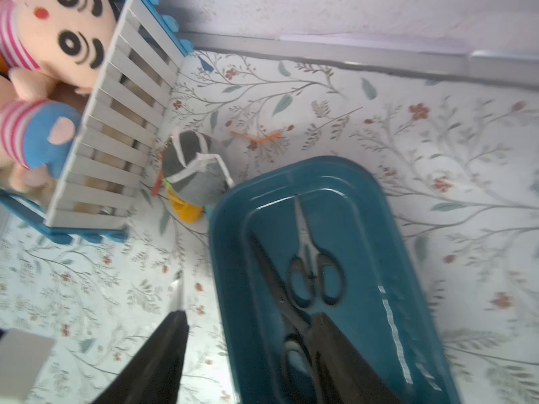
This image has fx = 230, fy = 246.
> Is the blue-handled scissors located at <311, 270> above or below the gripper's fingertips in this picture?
above
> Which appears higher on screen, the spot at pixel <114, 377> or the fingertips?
the fingertips
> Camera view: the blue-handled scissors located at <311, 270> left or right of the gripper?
right
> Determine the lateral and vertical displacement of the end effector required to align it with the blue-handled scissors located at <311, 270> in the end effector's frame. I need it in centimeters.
right by 7.3, down by 9.5
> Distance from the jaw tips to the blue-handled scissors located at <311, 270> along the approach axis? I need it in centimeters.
13.5
